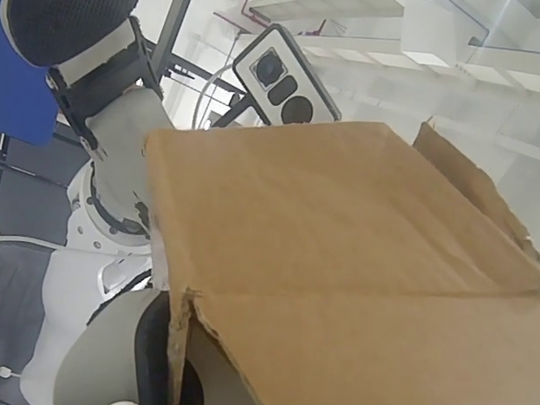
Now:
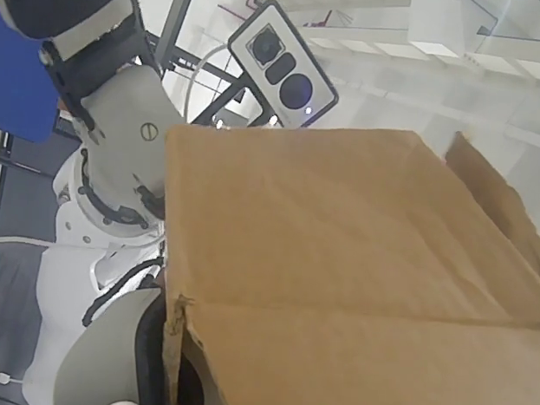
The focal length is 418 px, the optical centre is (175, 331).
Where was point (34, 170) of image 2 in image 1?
[29, 173]
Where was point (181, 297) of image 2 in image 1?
moved
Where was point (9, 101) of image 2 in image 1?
[11, 105]
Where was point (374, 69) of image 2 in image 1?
[367, 78]
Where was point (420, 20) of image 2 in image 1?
[413, 30]
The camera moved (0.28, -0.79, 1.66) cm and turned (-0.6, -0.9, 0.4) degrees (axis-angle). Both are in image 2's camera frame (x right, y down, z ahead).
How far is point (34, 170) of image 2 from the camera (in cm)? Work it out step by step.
Same point in image 1: (29, 173)
Lens distortion: small
Corrected for the turn = (29, 173) rotated by (0.6, 0.9, -0.4) degrees = (35, 170)
Parallax in x = 35 - 34 = 1 px, too small to triangulate
Depth by eye ≈ 378.3 cm
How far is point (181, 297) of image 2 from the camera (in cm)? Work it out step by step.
Same point in image 1: it moved, so can't triangulate
Depth by eye ≈ 9.5 cm
